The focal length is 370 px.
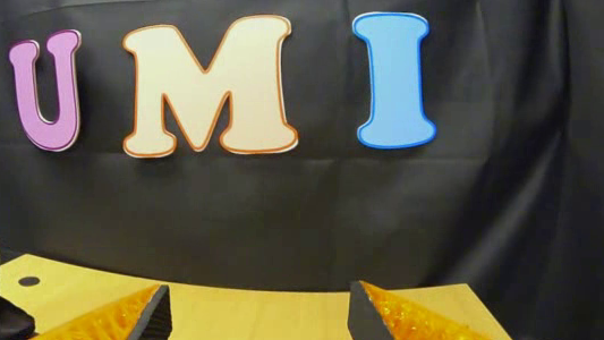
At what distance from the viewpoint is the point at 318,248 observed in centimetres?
79.0

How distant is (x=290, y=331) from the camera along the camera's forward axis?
63.0 cm

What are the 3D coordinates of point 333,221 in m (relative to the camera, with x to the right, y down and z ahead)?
(0.070, 0.128, 0.777)

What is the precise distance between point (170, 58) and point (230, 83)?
0.495 ft

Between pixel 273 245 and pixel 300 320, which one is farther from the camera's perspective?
pixel 273 245

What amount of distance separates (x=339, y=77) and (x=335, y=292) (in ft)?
1.789

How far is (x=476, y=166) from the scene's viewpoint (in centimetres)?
74.3

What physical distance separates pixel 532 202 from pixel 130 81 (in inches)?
40.01

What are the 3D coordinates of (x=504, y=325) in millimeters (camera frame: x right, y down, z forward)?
(604, 527, 846)

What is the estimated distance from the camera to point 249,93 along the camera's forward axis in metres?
0.729

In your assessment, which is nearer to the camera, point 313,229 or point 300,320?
point 300,320

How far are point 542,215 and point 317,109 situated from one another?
2.176 ft

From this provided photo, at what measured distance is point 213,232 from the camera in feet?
2.575

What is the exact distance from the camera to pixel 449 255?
0.795 metres

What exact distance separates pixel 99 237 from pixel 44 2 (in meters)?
0.727

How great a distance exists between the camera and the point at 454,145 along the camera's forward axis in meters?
0.738

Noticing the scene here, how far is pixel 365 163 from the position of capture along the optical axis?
2.469 ft

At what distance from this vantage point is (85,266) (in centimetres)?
80.7

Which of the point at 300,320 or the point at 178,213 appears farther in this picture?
the point at 178,213

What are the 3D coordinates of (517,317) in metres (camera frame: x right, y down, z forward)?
(0.643, 0.503, 0.842)

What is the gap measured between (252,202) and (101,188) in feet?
1.201
